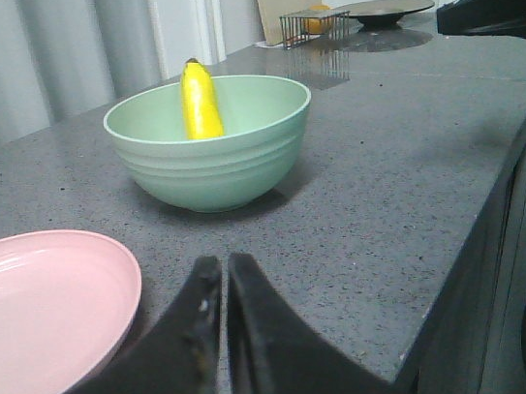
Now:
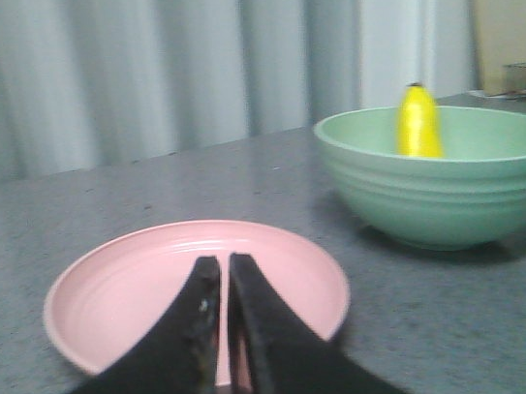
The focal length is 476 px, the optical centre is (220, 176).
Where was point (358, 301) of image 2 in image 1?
[159, 280]
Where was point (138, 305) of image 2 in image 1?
out of view
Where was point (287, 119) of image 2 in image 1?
[90, 98]
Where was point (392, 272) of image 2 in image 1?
[188, 243]
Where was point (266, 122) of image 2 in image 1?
[68, 105]
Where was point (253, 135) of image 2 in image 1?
[56, 121]
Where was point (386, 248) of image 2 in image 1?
[183, 220]
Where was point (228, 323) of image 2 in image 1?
on the gripper
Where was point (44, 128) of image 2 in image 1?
out of view
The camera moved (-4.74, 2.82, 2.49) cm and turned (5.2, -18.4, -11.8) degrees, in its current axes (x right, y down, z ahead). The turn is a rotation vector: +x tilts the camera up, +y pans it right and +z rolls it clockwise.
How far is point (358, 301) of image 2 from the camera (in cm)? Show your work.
Same point in image 1: (159, 280)
Lens distortion: small
With the camera's turn undone = (159, 280) rotated by (-5.2, 18.4, 11.8) degrees = (287, 328)
Shift in x = 287 − 358 = -71 px
Pixels from centre = 287 − 220 = 67 px
Depth = (focal length × move right − pixels from centre × move ahead) ÷ shift = (476 × (-4.74) − 67 × 2.49) ÷ (-71) = (-2256.24 − 166.83) ÷ (-71) = -2423.07 ÷ (-71) = 34.1 cm
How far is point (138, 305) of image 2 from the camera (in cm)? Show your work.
Same point in image 1: out of view, so can't triangulate
Estimated depth ≈ 34.6 cm
